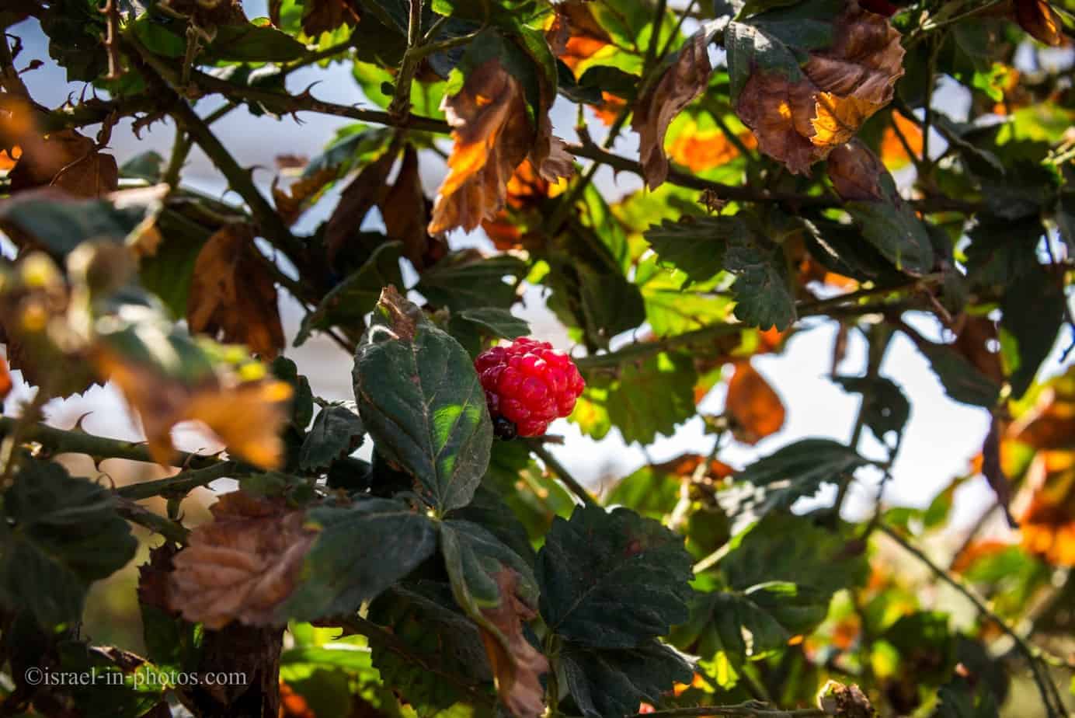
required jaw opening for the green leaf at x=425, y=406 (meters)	0.018
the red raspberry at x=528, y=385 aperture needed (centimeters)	1.7
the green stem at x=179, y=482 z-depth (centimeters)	22.0
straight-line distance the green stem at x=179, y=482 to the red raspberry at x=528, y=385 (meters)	0.062
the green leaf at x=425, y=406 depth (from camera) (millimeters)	224
